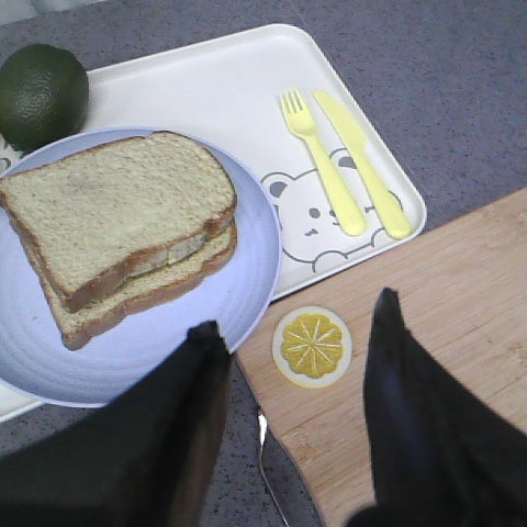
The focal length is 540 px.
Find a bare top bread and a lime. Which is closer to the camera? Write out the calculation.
Bare top bread: pixel (124, 208), depth ≈ 35.6 cm
Lime: pixel (41, 87), depth ≈ 40.3 cm
Depths: 35.6 < 40.3
Closer: bare top bread
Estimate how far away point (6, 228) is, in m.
0.39
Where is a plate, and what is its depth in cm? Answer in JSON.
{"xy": [4, 323], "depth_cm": 36.3}
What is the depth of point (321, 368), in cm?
37.0
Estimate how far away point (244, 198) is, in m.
0.42
